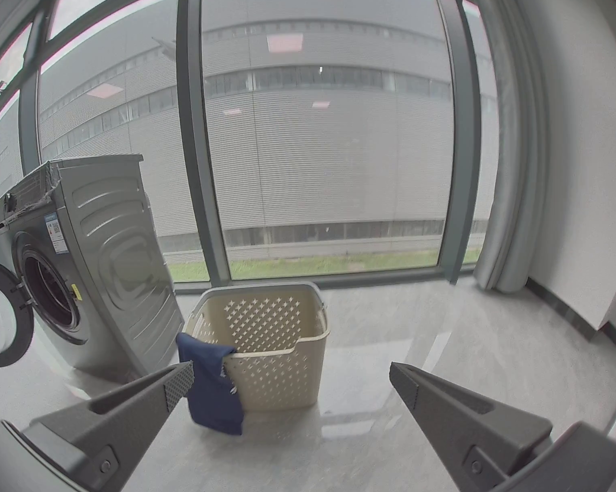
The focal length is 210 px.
camera to the spot at pixel <464, 171> distance pls
Use meters. A rough figure will do. Tell me briefly. Answer: Maybe 1.08 m.
camera to the basket at <265, 330> distance pls
Use meters. A rough figure will do. Tell me briefly. Answer: Maybe 0.72 m.
camera to the spot at pixel <348, 188> distance pls
Use meters. A rough figure will do. Tell me briefly. Answer: Maybe 1.16 m.
camera to the spot at pixel <203, 92> distance pls
Use meters. A rough figure will do. Tell me briefly. Answer: Maybe 0.87 m.
camera to the spot at pixel <394, 358> distance pls
Use meters. A rough figure will do. Tell me briefly. Answer: Maybe 0.76 m.
camera to the spot at pixel <231, 170> distance pls
Use meters. A rough figure will do. Tell me briefly. Answer: Maybe 1.05 m.
